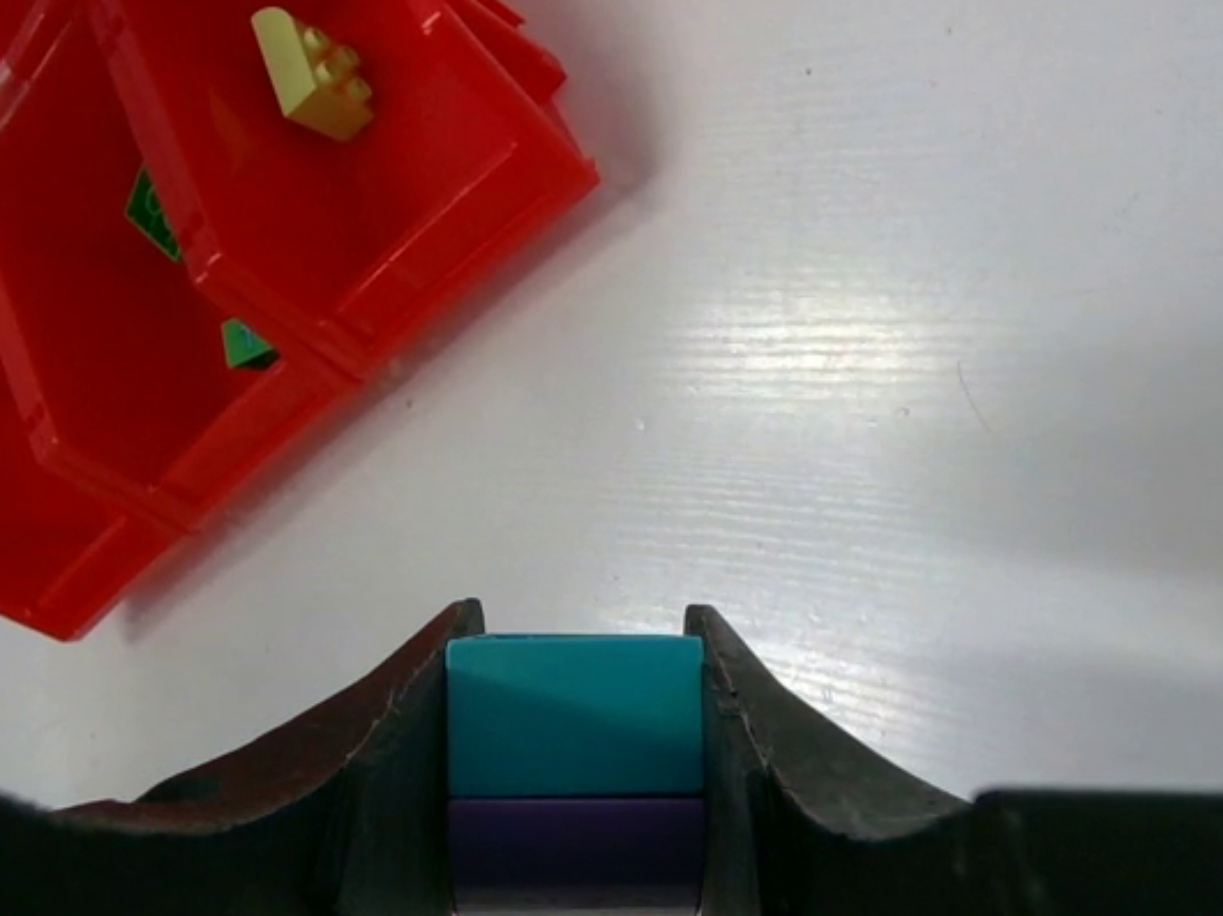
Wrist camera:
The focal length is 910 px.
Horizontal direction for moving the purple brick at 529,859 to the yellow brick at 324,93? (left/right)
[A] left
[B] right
[A] left
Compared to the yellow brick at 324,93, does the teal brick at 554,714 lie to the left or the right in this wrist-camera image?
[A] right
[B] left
[A] right
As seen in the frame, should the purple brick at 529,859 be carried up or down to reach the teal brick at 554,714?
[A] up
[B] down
[A] up
